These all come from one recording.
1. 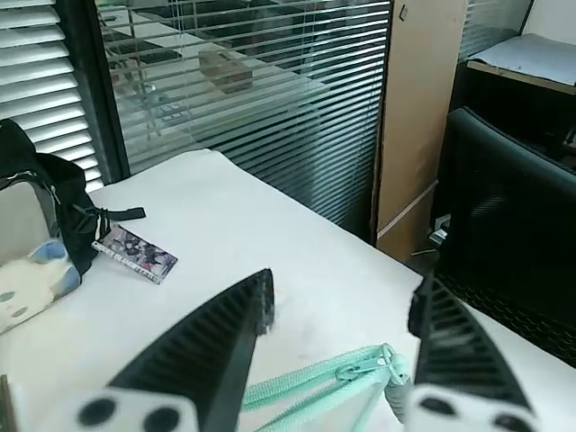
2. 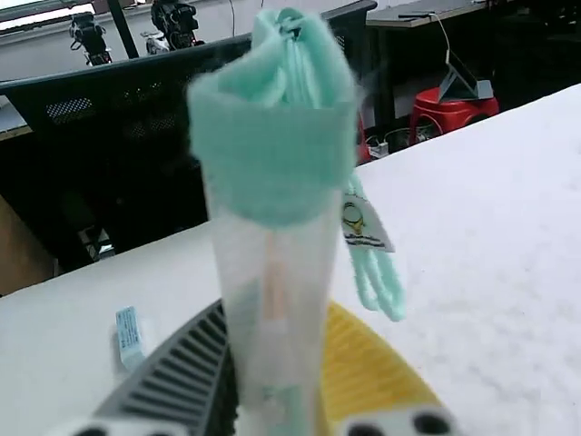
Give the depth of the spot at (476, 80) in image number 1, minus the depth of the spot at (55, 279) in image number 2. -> 38.4 inches
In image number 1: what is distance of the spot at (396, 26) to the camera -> 37.2 inches
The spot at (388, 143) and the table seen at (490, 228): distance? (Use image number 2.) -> 70.6 inches
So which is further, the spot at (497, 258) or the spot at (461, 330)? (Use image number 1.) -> The spot at (497, 258)
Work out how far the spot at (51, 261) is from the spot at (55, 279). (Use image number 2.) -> 38.4 inches
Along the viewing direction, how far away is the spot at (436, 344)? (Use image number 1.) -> 3.8 inches
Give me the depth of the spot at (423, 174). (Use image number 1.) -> 54.1 inches
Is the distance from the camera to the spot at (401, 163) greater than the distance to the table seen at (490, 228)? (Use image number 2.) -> Yes
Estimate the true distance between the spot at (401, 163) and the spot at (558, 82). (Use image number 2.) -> 54.9 inches
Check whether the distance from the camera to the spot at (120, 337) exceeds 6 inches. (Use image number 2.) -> Yes
